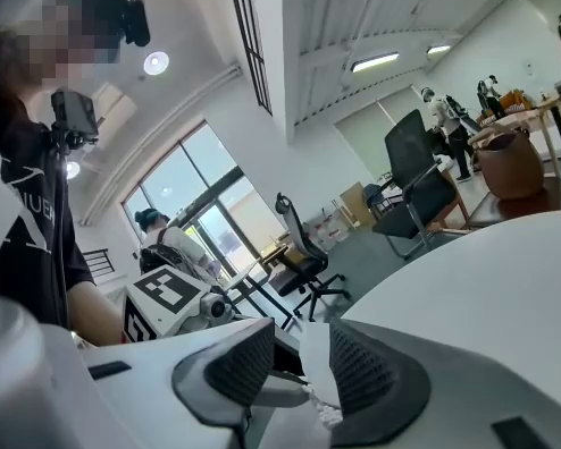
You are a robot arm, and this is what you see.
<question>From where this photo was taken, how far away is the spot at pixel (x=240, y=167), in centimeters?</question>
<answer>The camera is 394.2 cm from the spot at pixel (x=240, y=167).</answer>
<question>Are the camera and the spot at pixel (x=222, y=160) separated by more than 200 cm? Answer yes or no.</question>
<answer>yes</answer>
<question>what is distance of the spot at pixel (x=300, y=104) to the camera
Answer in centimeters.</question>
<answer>Maybe 296.9 cm.</answer>
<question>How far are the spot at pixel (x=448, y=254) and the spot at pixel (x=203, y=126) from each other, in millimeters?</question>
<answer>Straight line: 5351 mm.</answer>
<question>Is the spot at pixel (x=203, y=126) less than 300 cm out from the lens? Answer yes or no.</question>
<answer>no</answer>
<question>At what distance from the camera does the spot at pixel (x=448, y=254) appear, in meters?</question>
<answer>Maybe 0.197 m.</answer>
